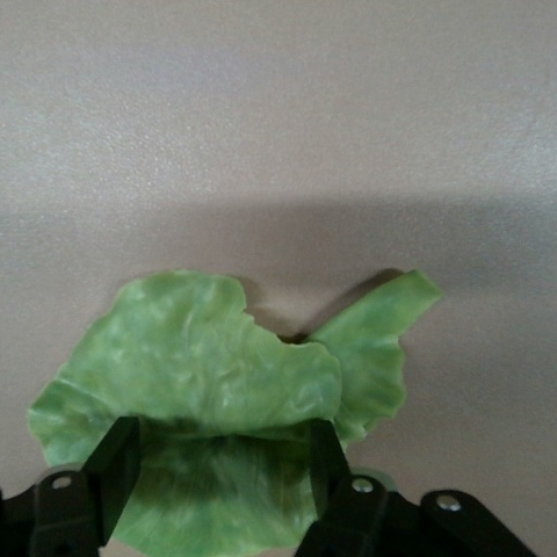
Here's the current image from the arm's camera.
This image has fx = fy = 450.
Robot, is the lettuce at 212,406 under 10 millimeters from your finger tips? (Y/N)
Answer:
N
